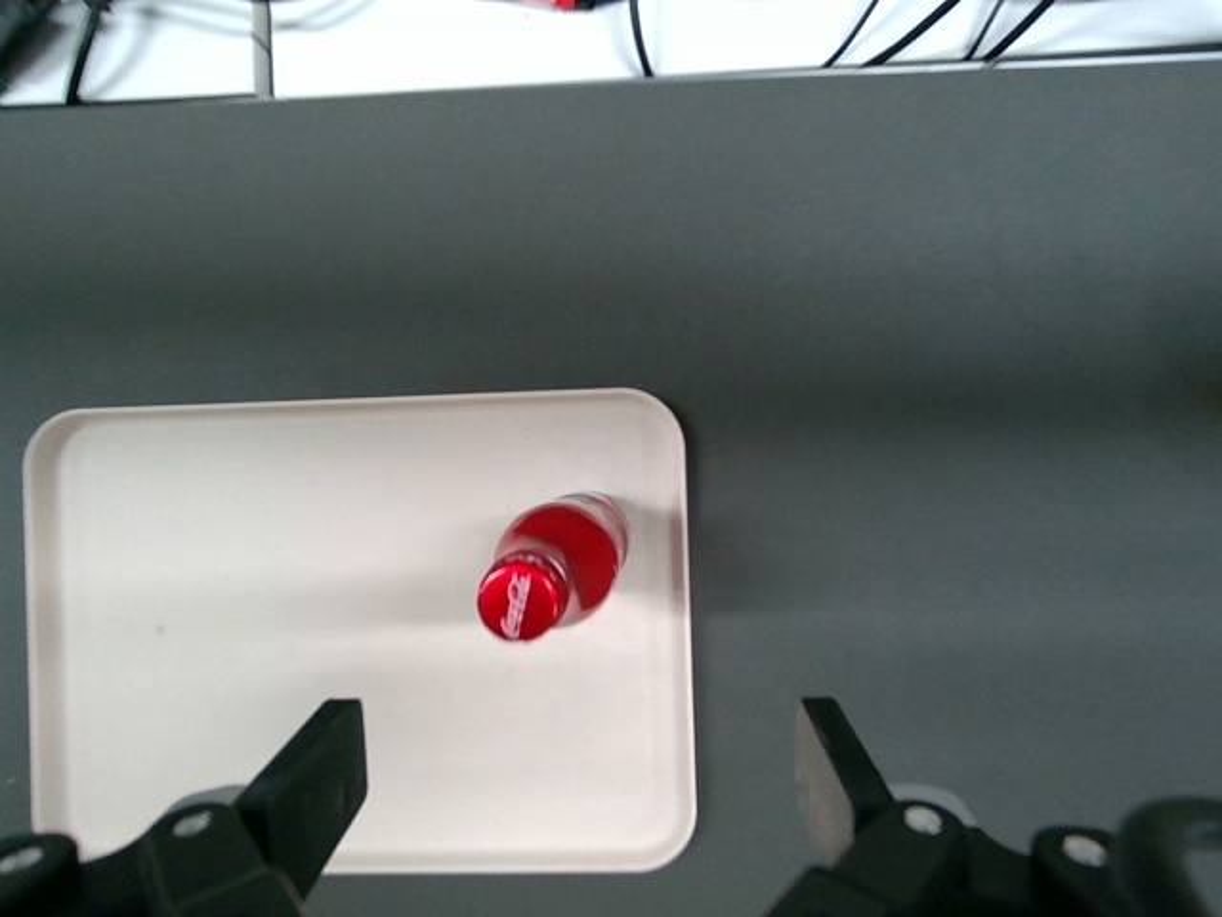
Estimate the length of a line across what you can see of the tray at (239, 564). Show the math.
True size ~ 38.1 cm
Edge pixels: (30, 645), (688, 628)
Size in the image = sqrt((688 - 30)**2 + (645 - 628)**2) = 658 px
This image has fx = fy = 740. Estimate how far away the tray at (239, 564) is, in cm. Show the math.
Depth = focal length * true size / size in the image = 740 * 38.1 / 658 = 42.8 cm
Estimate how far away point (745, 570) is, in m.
0.412
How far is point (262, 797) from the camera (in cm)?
10.7
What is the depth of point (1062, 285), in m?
0.406
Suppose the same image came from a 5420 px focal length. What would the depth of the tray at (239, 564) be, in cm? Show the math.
Depth = focal length * true size / size in the image = 5420 * 38.1 / 658 = 313.8 cm
